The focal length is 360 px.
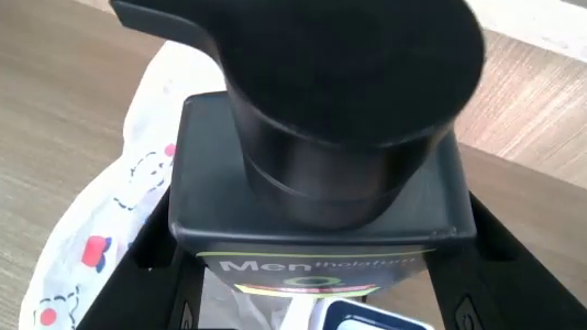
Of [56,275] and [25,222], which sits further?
[25,222]

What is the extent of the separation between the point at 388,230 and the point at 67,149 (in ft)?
1.349

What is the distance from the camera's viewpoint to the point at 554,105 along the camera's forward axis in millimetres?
400

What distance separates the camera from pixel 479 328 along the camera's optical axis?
77 mm

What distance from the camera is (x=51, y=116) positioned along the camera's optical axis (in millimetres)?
402

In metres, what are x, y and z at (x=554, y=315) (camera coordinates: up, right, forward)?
(-0.029, 0.050, 0.070)

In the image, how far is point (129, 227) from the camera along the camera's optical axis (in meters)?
0.307

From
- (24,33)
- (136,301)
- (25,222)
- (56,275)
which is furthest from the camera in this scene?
(24,33)

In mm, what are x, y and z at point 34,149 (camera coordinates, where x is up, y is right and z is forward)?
(18, -282, 376)

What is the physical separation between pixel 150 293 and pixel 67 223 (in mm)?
246

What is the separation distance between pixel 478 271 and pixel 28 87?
20.06 inches

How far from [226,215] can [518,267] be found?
0.210ft

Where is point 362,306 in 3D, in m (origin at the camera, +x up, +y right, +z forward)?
(-0.115, 0.056, 0.290)

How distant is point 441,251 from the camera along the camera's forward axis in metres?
0.081

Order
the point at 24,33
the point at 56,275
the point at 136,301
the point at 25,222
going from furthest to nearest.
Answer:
the point at 24,33, the point at 25,222, the point at 56,275, the point at 136,301

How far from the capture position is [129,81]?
17.65 inches

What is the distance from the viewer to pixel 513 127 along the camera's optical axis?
43.8cm

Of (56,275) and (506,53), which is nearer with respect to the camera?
(56,275)

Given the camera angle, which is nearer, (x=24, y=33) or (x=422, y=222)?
(x=422, y=222)

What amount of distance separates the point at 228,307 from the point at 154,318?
28.1 centimetres

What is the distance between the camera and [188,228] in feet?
0.232

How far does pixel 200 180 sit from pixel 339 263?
1.52 inches

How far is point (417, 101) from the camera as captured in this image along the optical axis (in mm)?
45
